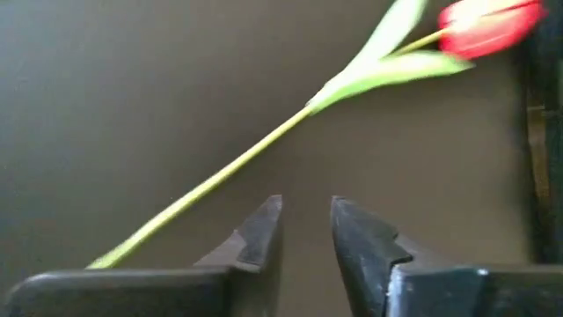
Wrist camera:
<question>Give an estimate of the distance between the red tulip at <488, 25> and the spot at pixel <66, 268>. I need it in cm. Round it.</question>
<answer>29 cm</answer>
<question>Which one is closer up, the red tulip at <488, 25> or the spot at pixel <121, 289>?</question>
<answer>The spot at pixel <121, 289></answer>
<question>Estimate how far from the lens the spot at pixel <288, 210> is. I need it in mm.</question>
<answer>188 mm</answer>
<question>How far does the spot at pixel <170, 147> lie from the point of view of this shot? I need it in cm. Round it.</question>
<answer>17 cm</answer>
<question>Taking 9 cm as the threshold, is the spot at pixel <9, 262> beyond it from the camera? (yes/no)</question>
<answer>Yes</answer>
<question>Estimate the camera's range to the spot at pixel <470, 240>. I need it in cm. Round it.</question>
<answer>22 cm</answer>
